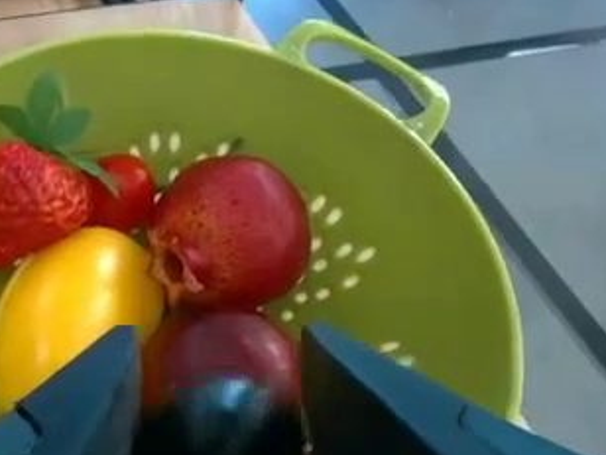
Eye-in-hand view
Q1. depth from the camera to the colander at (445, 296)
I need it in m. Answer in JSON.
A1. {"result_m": 0.172}

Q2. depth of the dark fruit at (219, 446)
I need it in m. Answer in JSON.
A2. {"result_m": 0.087}

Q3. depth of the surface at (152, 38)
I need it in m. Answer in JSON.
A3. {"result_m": 0.179}

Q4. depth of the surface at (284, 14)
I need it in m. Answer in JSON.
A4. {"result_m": 2.080}

